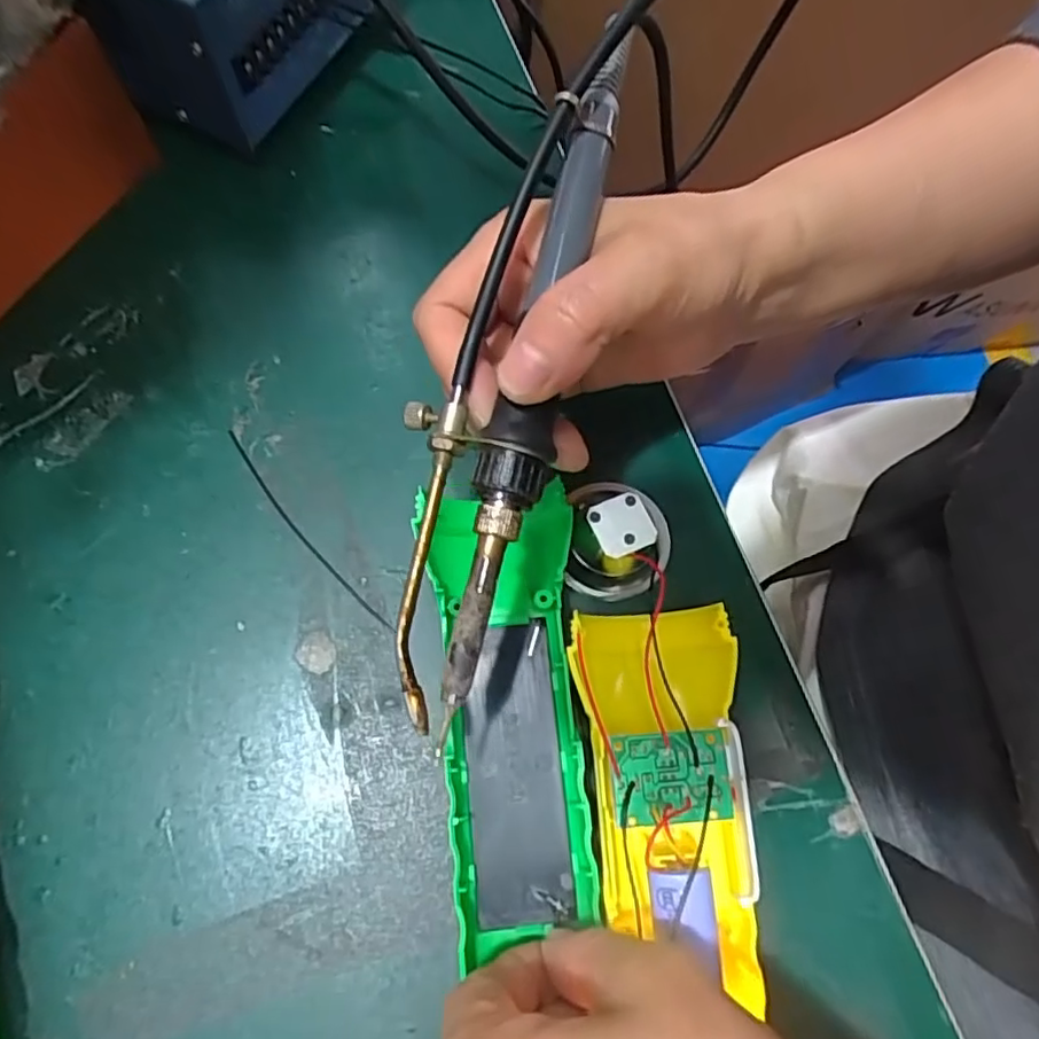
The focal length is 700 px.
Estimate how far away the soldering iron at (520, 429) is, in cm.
19.2
